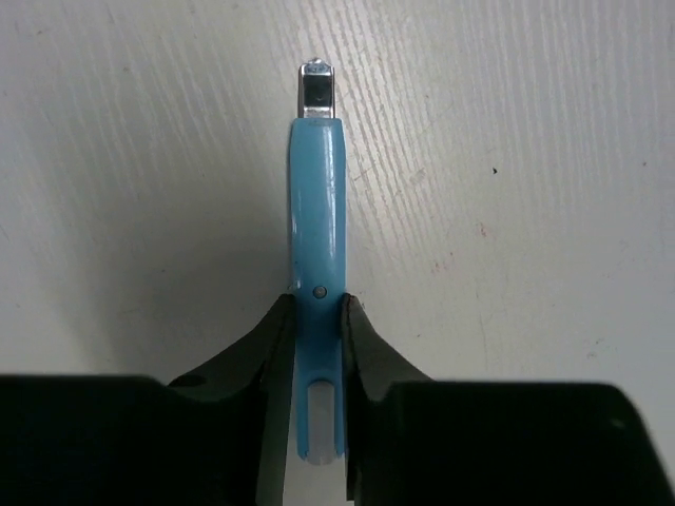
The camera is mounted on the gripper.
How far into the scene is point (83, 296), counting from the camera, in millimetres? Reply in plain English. The distance between the lens and point (83, 296) is 140 millimeters.
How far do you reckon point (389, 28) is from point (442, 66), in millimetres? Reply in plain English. Measured point to point, point (389, 28) and point (442, 66) are 22 millimeters apart.
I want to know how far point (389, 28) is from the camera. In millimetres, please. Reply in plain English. The camera depth at point (389, 28) is 133 millimeters.
